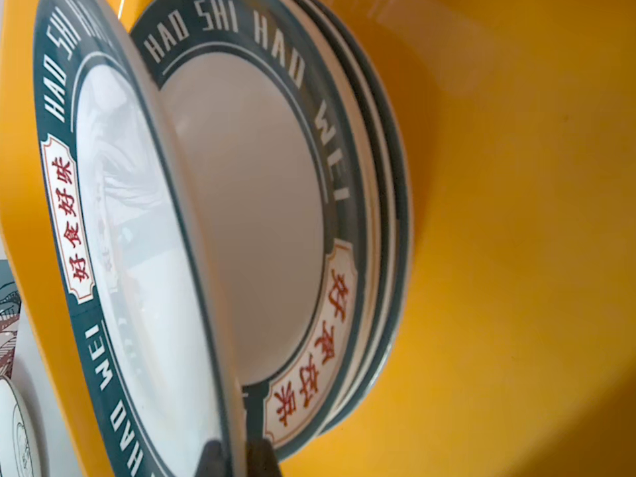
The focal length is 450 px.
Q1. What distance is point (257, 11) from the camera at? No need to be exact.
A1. roughly 134 mm

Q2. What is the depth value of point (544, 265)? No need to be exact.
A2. roughly 136 mm

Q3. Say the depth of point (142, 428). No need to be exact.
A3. roughly 172 mm

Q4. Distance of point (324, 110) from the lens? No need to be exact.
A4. roughly 129 mm

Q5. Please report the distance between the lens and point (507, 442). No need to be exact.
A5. roughly 149 mm

